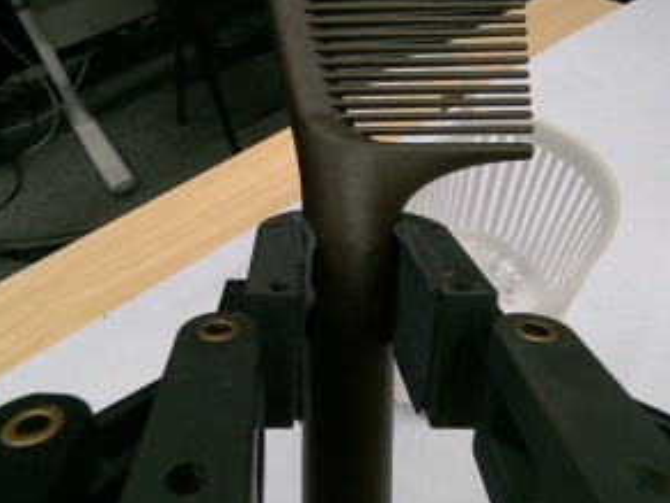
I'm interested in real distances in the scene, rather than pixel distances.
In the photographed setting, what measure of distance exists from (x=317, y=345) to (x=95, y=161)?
1.43 m

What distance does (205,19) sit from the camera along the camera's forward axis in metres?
0.99

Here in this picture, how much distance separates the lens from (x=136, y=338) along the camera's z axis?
0.944 feet

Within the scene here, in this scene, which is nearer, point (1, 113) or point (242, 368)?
point (242, 368)

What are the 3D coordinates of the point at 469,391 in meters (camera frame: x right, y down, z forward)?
(0.022, 0.023, 0.083)

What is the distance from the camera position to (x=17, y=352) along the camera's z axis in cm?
30.9

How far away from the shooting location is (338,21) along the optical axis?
11.2 cm

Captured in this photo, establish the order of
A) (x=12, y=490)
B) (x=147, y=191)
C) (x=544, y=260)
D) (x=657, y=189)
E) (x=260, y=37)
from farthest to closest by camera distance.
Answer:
1. (x=147, y=191)
2. (x=260, y=37)
3. (x=657, y=189)
4. (x=544, y=260)
5. (x=12, y=490)

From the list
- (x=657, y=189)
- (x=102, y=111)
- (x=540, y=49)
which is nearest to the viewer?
(x=657, y=189)

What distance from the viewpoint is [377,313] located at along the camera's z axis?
0.335 ft

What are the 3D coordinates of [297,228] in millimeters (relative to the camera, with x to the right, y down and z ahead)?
(-8, -5, 101)

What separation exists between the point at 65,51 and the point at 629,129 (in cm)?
155.6

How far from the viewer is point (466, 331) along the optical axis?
0.08 m

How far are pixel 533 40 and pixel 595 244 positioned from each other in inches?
14.78

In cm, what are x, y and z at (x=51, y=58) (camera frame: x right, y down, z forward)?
(-75.2, -51.1, 127.7)

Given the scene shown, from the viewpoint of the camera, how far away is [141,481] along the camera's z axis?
4.9 centimetres

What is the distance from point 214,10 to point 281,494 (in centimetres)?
101.7

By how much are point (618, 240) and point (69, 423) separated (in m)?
0.33

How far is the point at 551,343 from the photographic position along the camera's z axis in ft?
0.24

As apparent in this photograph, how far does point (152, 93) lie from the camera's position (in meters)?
1.57

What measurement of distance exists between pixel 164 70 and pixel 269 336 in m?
1.79

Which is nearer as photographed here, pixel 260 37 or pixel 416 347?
pixel 416 347
